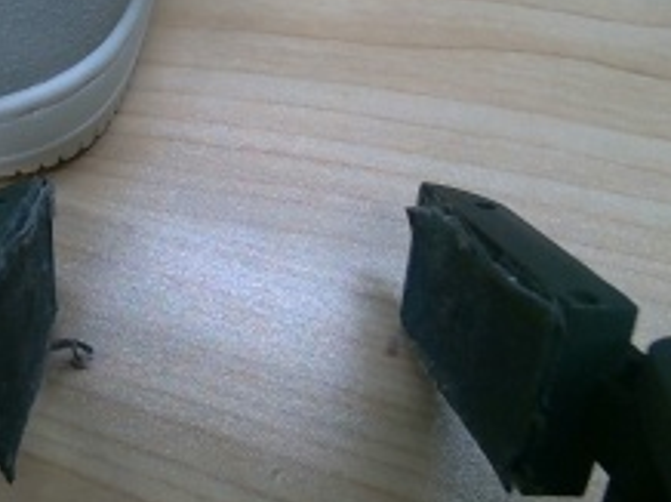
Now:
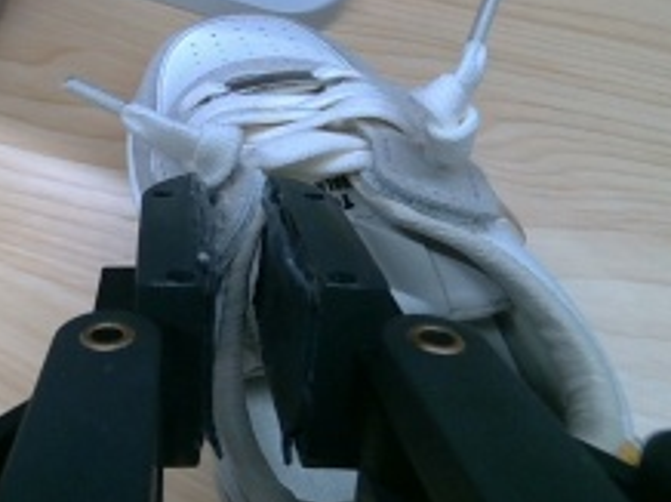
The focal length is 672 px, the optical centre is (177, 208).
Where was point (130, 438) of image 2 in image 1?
on the gripper
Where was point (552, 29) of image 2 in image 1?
out of view
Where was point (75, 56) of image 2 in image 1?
out of view
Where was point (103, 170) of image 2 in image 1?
out of view
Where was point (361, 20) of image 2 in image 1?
out of view
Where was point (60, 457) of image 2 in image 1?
on the gripper
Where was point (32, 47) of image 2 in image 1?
out of view
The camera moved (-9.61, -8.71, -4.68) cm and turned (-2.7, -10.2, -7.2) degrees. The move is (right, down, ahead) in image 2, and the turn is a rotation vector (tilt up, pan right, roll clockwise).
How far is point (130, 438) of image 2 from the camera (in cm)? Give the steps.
In image 1: it moves with the camera, so can't triangulate
Depth by eye ≈ 5.8 cm
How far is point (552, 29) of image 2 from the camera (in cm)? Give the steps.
In image 1: out of view, so can't triangulate
Depth by eye ≈ 23.5 cm
